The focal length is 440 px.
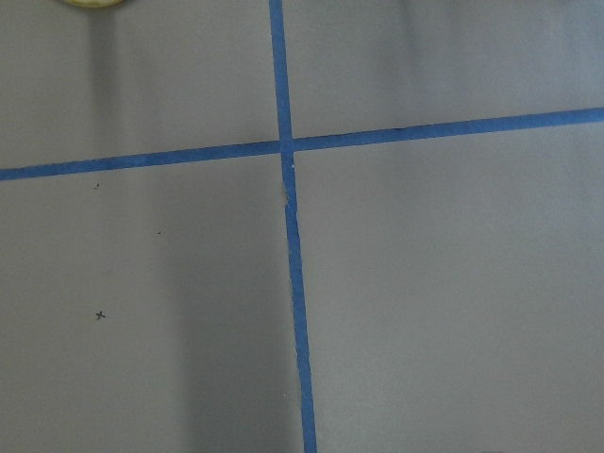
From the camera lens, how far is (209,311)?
0.352m

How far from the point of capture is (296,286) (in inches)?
13.57

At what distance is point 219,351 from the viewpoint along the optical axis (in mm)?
352

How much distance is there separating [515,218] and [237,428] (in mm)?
273

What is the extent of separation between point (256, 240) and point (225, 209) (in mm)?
35

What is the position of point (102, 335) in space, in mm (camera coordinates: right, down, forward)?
(-166, 91, 361)

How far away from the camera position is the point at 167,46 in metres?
0.352

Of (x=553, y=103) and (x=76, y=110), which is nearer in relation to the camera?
(x=553, y=103)

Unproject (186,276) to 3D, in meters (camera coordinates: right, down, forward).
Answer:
(-0.095, 0.041, 0.353)

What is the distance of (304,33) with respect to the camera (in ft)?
1.121

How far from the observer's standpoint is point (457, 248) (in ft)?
1.092

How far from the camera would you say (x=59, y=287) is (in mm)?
364

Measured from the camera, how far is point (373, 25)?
33.7 cm

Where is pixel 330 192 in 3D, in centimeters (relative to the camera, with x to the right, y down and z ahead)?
(2.2, -2.6, 34.1)

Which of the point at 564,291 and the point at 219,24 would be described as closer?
the point at 564,291

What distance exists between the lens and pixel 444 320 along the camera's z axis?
13.16 inches

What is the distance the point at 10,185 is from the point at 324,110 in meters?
0.270

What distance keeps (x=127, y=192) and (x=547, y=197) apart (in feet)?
1.075

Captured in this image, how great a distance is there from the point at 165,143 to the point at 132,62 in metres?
0.072

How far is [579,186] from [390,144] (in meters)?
0.143
